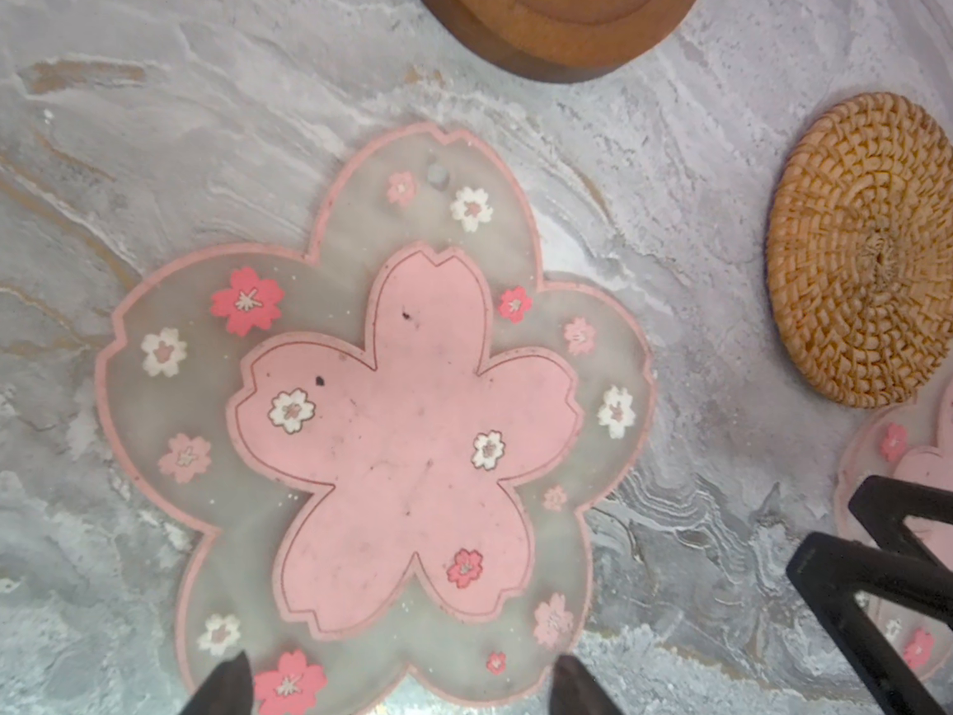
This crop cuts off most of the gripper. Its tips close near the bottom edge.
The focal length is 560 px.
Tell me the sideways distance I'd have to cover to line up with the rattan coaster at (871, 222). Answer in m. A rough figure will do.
0.17 m to the right
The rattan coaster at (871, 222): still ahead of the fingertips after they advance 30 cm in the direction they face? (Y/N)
N
